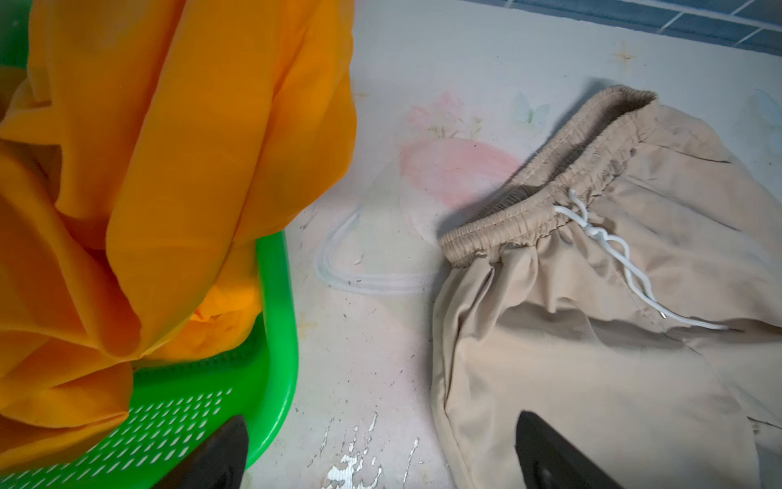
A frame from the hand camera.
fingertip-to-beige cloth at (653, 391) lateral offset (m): 0.298 to the right
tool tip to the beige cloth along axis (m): 0.143
